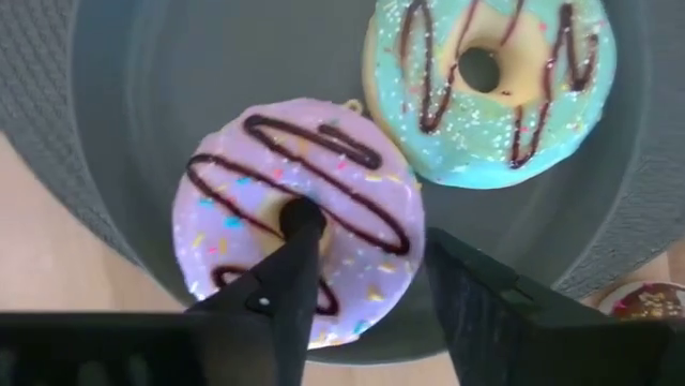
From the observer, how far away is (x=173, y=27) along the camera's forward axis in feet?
0.423

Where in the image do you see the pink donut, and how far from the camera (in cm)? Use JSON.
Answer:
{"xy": [300, 214], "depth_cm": 9.6}

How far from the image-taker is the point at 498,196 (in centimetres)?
14.3

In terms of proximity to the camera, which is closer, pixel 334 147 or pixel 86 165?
pixel 334 147

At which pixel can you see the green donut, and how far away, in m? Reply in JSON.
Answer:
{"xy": [487, 79], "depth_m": 0.128}

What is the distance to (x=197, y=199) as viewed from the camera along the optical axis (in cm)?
9.6

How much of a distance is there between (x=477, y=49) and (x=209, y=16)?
101 mm

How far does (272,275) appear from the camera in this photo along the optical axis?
0.075 m

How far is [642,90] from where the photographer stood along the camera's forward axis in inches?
5.44

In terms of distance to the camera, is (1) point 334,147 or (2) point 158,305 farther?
(2) point 158,305

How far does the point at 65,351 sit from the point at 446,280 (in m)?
0.076

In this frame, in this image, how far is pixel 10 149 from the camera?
137mm

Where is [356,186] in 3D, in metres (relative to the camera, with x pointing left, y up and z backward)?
(-0.004, 0.002, -0.094)

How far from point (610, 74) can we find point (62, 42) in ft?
0.645

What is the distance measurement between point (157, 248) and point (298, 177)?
0.223 feet

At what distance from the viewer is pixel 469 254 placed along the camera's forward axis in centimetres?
8.5

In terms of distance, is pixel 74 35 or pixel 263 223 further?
pixel 74 35

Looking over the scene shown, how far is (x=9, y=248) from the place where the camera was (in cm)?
13.9

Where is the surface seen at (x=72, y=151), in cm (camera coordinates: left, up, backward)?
(10.7, 1.7, -13.6)
